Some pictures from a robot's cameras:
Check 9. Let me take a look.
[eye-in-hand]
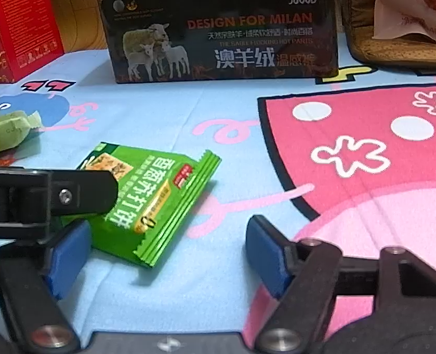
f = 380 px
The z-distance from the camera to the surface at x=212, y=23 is 29.3 centimetres.
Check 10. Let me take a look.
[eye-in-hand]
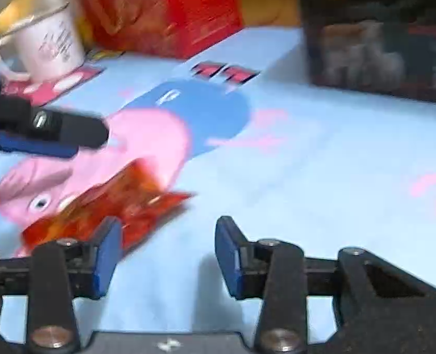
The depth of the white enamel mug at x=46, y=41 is 42.4 centimetres.
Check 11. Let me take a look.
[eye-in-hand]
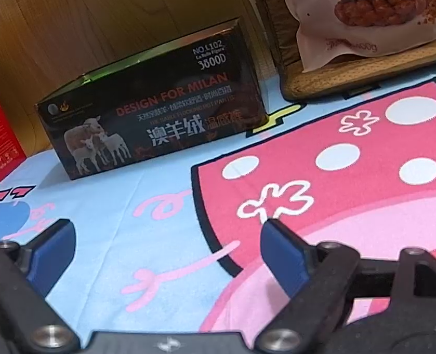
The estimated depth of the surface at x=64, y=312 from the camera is 19.5 centimetres.
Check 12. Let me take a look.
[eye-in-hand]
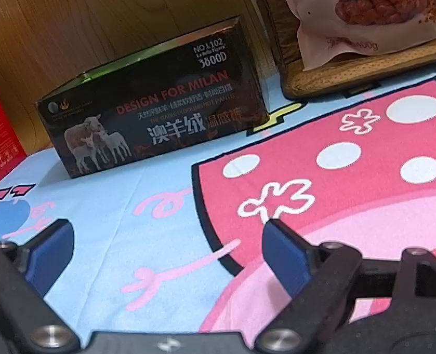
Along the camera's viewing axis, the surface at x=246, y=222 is 21.3 centimetres out.
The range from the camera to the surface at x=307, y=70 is 36.3 centimetres.
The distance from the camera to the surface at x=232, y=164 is 27.4 centimetres.
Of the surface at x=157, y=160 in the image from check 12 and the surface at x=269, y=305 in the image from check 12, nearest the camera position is the surface at x=269, y=305 in the image from check 12.
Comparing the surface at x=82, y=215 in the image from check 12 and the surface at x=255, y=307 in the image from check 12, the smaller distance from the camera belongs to the surface at x=255, y=307 in the image from check 12.
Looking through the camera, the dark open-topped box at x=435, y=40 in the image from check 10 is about 20.2 centimetres away.
